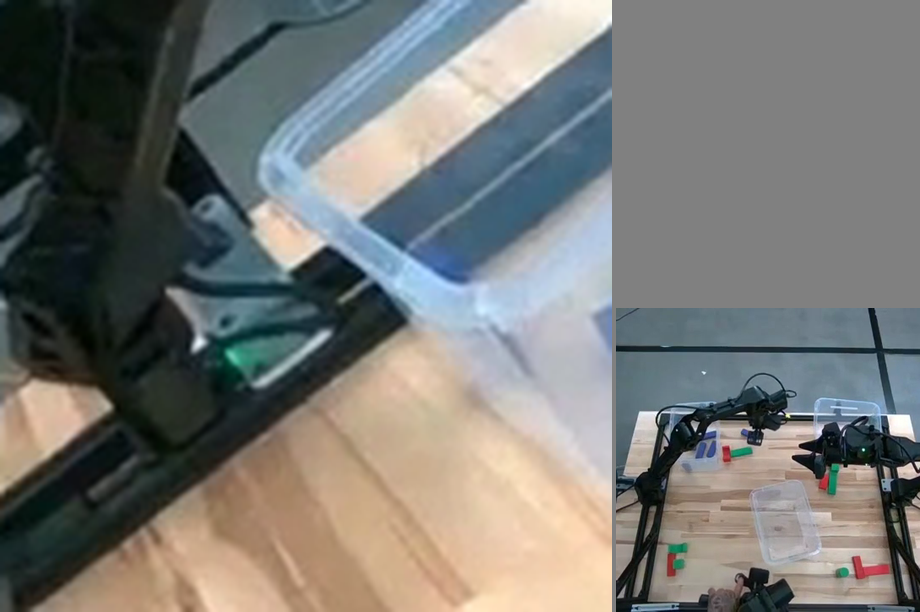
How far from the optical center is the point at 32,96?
39.82 inches

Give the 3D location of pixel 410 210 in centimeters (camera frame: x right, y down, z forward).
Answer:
(4.8, -4.4, 64.7)

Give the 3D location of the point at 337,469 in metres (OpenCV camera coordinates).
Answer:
(0.015, 0.077, 0.645)

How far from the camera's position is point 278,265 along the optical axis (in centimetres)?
75.5

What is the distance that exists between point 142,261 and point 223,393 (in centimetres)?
11.4

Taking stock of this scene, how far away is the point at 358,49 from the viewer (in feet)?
8.690

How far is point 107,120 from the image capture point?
0.495 meters

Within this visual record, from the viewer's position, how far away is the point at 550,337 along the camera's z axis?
450mm

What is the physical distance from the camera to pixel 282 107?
8.570 feet

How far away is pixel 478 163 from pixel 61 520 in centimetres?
27.3

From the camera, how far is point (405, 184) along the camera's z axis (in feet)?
2.079

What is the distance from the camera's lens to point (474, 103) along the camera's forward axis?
0.630m

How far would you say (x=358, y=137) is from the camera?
1.964 feet

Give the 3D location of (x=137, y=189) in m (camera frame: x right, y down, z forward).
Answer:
(-0.066, -0.045, 0.544)
